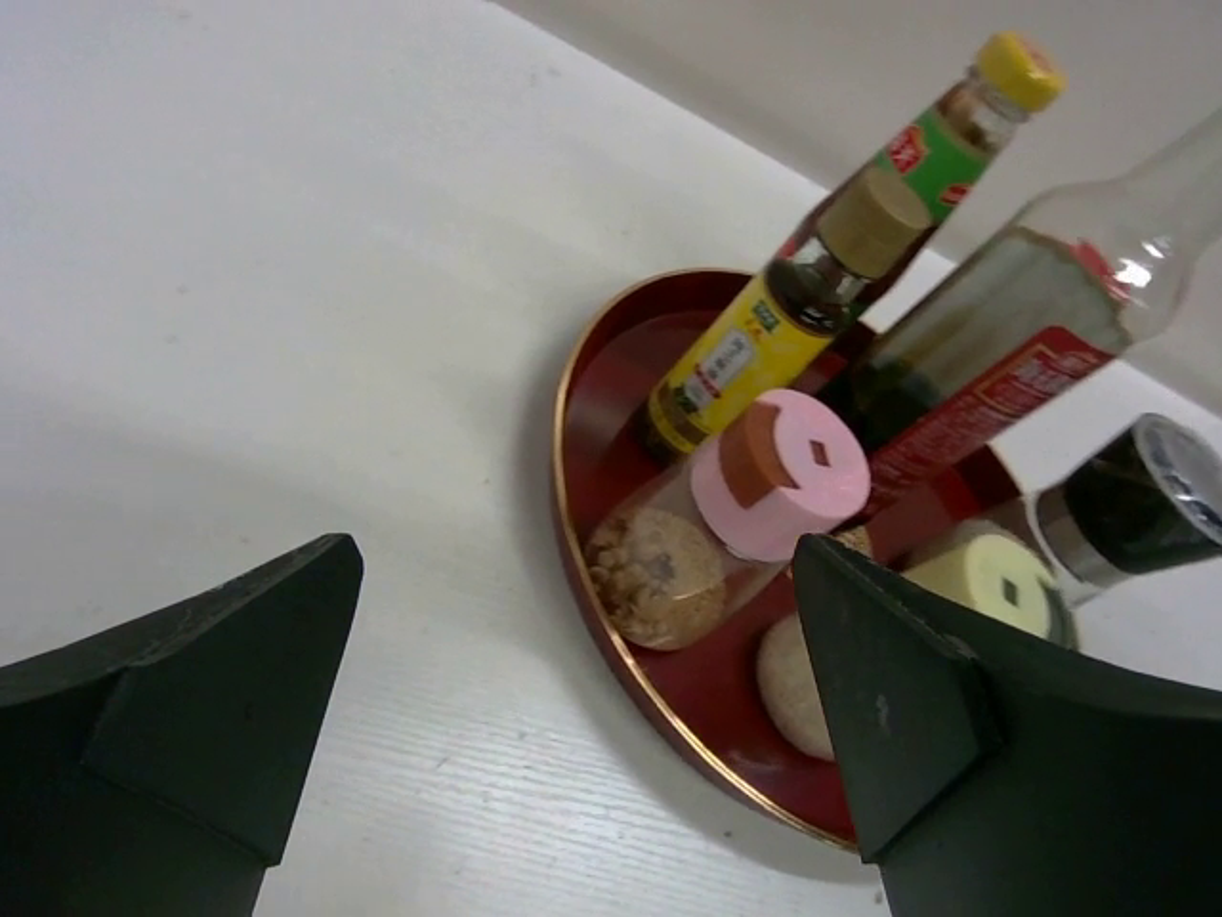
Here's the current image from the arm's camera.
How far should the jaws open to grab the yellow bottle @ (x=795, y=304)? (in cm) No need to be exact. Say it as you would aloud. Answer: four centimetres
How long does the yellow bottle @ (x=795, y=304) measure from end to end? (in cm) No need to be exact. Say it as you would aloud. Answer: fifteen centimetres
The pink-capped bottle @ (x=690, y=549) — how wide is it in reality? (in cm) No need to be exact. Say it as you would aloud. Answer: five centimetres
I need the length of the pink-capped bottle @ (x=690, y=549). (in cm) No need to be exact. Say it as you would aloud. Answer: eleven centimetres
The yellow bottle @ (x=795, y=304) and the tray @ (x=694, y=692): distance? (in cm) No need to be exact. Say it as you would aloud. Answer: fifteen centimetres
